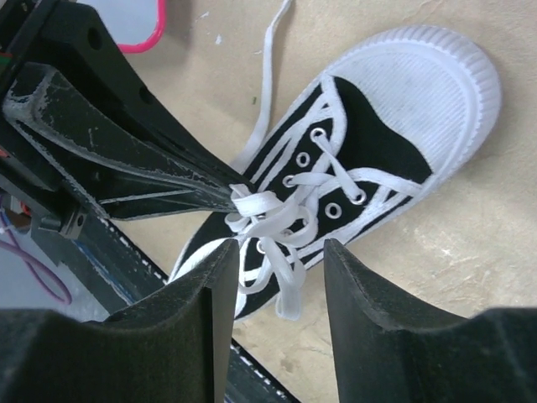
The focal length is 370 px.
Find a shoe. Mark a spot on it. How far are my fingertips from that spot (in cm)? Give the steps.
Where the fingertips would meet: pixel (280, 244), depth ≈ 15.0 cm
Shoe: pixel (389, 119), depth ≈ 18.0 cm
Forward = object depth - fingertip depth = 18.0 - 15.0 = 3.0 cm
Right of the fingertips ≈ 5.4 cm
Down from the fingertips ≈ -5.9 cm
Total distance = √(forward² + right² + down²) = √(3.0² + 5.4² + (-5.9)²) = 8.5 cm
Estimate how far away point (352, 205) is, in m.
0.19
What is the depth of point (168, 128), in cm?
17.2
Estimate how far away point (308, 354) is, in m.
0.30
